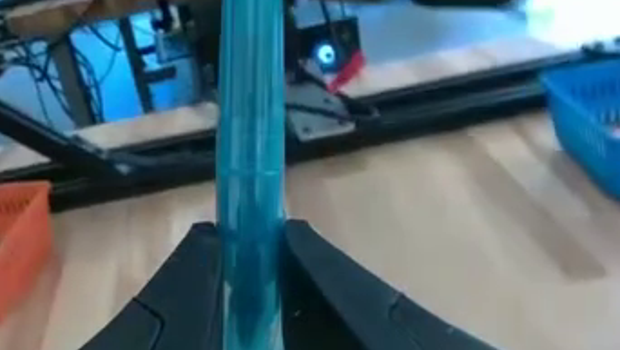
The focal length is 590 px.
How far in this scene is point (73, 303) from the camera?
40.6cm

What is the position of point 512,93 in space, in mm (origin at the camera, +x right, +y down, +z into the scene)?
(175, -73, 560)

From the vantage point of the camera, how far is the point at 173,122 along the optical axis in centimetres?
63.5

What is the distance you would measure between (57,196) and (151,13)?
1.035 metres

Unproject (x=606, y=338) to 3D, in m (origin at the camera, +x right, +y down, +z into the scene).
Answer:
(0.150, 0.084, 0.339)

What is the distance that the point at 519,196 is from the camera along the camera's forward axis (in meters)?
0.456

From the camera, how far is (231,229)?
10.1cm

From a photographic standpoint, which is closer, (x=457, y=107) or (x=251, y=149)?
(x=251, y=149)

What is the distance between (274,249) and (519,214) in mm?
365

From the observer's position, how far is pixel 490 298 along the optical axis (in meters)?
0.372

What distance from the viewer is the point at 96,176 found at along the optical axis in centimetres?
51.2

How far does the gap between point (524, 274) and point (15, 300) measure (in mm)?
344

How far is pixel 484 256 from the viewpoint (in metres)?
0.404

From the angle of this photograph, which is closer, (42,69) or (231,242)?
(231,242)

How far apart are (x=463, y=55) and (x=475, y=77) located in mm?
79

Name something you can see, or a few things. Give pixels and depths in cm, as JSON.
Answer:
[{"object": "teal marker", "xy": [251, 142], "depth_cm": 10.1}]

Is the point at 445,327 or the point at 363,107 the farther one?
the point at 363,107

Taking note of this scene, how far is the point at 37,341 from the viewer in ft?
1.234
